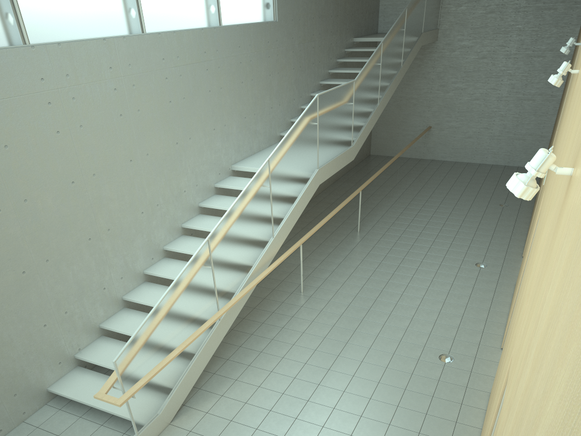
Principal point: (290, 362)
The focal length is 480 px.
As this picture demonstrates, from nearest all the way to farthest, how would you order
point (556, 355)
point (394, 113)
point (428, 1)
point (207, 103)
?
1. point (556, 355)
2. point (207, 103)
3. point (428, 1)
4. point (394, 113)

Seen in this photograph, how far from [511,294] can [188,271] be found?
5035 millimetres

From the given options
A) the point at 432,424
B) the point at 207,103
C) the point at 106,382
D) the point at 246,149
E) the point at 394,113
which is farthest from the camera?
the point at 394,113

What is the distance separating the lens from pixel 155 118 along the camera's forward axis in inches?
244

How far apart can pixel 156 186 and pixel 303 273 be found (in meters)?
2.79

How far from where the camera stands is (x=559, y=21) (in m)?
10.9

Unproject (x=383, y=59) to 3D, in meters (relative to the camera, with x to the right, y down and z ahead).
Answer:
(1.73, -5.60, 8.92)

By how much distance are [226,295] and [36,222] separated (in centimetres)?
214

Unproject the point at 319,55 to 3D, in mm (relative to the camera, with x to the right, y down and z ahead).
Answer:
(588, -6293, 9886)

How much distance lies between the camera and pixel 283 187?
6.51m

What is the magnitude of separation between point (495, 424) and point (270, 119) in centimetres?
757

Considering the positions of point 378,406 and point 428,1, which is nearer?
point 378,406

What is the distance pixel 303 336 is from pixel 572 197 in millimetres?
5193

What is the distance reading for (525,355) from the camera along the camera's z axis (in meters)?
1.77

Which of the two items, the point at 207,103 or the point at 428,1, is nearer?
the point at 207,103

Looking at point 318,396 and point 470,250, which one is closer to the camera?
point 318,396

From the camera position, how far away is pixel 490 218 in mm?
9922

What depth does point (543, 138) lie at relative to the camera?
1225 centimetres

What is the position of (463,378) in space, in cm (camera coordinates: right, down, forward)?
(209, 19, 582)

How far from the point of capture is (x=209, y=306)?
557 centimetres

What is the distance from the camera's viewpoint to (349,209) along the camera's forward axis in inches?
420

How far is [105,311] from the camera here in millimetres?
6205

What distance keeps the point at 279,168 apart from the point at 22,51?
2.98m
